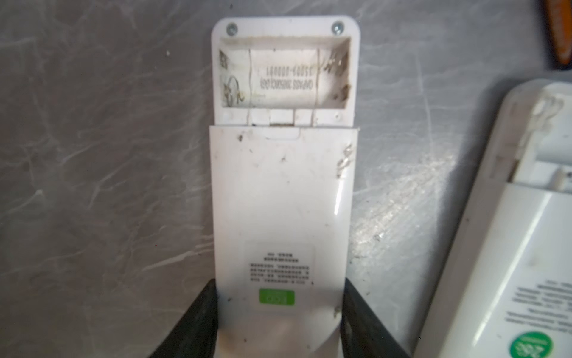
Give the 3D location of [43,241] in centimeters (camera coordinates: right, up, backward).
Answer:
(-13.3, -3.5, -11.3)

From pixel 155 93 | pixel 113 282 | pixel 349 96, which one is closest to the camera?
pixel 349 96

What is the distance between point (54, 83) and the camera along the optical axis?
9.5 cm

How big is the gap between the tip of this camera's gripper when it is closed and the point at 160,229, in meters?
0.07

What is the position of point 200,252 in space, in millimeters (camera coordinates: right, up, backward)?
(-41, -37, -104)

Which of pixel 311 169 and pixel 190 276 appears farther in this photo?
pixel 190 276

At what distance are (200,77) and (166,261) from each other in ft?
0.29

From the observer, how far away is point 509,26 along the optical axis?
0.239 ft

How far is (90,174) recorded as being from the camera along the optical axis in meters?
0.10

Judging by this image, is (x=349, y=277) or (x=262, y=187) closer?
(x=262, y=187)

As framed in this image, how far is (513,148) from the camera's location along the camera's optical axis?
7.1 centimetres

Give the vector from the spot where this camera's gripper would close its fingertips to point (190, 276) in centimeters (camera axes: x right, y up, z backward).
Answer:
(-4.7, 0.0, -1.4)

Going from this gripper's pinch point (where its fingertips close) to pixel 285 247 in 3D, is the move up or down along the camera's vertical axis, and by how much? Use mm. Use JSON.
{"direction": "up", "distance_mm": 24}

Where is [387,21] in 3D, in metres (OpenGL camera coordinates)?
(0.041, 0.055, -0.076)

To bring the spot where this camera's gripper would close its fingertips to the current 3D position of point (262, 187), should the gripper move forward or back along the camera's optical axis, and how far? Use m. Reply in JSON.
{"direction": "back", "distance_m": 0.018}

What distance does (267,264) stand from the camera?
0.08 meters

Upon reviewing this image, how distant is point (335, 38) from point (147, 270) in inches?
5.38

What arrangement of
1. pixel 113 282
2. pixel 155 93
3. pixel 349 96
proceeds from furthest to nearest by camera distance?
pixel 113 282 → pixel 155 93 → pixel 349 96

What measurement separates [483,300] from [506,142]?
0.190 ft

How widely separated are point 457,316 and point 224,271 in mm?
100

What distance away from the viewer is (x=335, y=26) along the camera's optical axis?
0.07m

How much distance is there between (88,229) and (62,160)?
1.41 inches

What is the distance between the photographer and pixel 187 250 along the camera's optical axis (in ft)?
0.34

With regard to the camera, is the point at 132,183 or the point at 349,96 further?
the point at 132,183

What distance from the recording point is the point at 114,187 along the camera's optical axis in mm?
102

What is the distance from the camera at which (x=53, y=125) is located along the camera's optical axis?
0.10 metres
